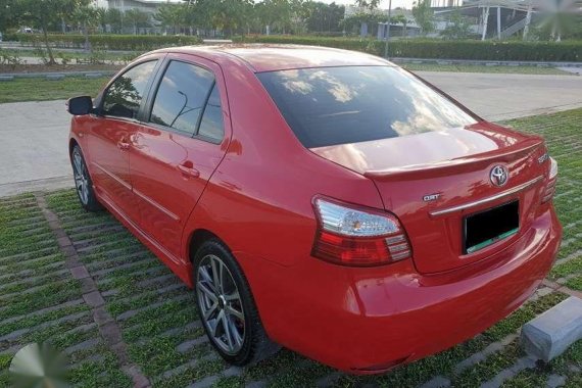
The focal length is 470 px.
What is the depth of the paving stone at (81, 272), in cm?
358.6
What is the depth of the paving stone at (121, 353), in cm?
268.6
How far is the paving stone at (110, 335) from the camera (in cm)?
285.5
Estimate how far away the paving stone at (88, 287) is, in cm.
340.1
